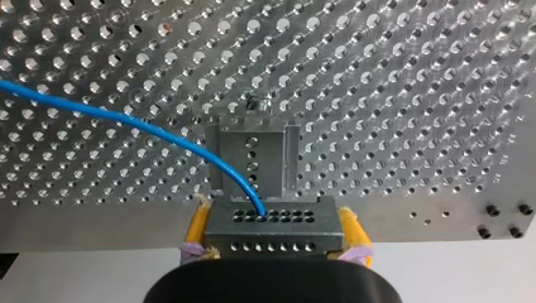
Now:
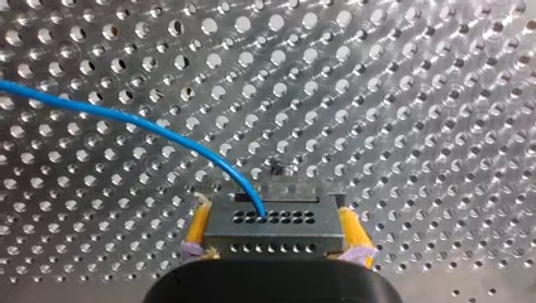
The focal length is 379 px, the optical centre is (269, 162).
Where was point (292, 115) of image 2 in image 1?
[266, 52]
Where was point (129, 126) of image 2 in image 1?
[111, 61]
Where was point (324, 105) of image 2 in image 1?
[295, 42]
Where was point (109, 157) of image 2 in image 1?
[94, 90]
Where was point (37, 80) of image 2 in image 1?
[19, 14]
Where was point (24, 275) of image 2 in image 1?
[24, 199]
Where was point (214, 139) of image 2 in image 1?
[192, 74]
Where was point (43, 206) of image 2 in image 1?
[36, 136]
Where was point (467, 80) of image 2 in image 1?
[429, 18]
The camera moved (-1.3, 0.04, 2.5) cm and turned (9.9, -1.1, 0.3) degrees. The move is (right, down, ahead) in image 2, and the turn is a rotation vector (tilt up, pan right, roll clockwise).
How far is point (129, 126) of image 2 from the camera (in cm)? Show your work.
Same point in image 1: (111, 61)
Lens distortion: small
Corrected for the turn = (111, 61) rotated by (-9.9, 1.1, -0.3) degrees = (124, 130)
Parallax in x = 124 - 129 = -5 px, too small to triangulate
Estimated depth ≈ 25.9 cm
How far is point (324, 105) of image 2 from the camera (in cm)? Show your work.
Same point in image 1: (295, 42)
Lens distortion: small
Corrected for the turn = (295, 42) rotated by (-9.9, 1.1, -0.3) degrees = (301, 111)
Parallax in x = 301 - 324 = -23 px
Pixels from centre = 301 - 269 = 32 px
Depth = (focal length * move right - pixels from centre * move ahead) / parallax = (379 * (-1.3) - 32 * 2.5) / (-23) = (-492.7 - 80) / (-23) = -572.7 / (-23) = 24.9 cm
